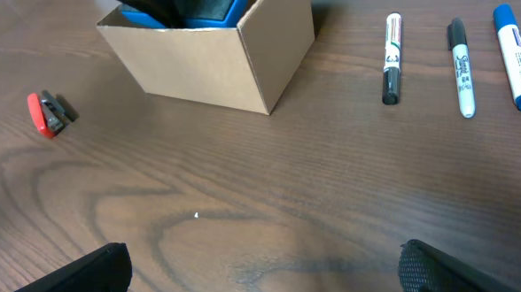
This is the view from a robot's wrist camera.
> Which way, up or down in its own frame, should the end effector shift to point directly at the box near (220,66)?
Go up.
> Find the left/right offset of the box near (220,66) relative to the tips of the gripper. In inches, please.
Looks like 1.5 in left.
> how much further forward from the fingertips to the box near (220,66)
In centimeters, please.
About 20.0 cm along the axis.
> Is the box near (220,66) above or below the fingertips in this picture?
The box near (220,66) appears above the fingertips in the picture.
